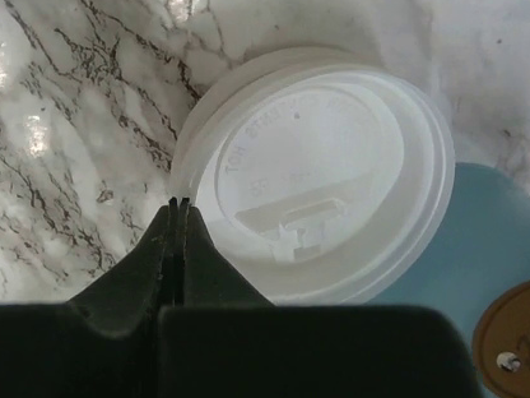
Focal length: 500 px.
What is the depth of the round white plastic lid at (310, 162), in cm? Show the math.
Real size ≈ 9.6 cm
Edges: (225, 77), (411, 263)
Apparent size = sqrt((411 - 225)^2 + (263 - 77)^2) = 263 px
Distance from the camera = focal length * real size / apparent size = 500 * 9.6 / 263 = 18.3 cm
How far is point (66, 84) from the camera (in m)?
0.168
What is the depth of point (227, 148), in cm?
16.5
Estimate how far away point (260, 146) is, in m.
0.168
